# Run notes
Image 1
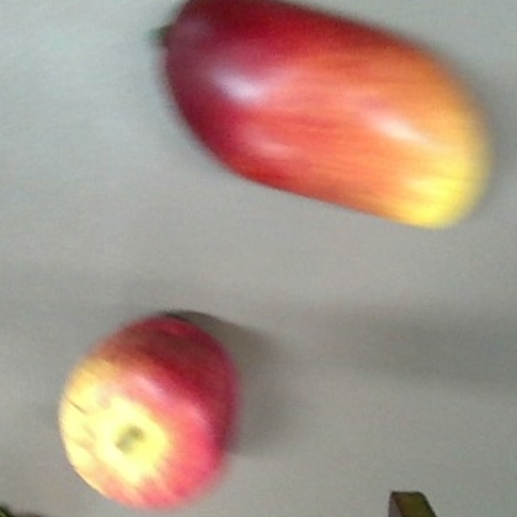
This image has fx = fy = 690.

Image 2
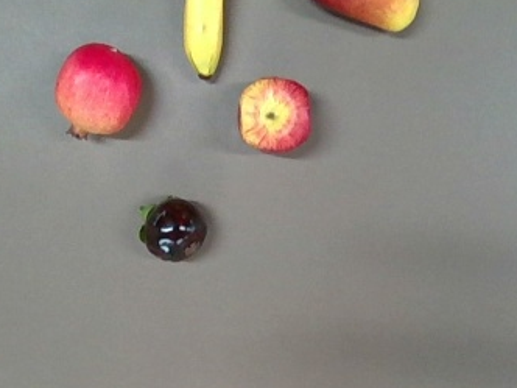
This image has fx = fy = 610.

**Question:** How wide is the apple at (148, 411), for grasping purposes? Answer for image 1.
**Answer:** Looks like 66 mm.

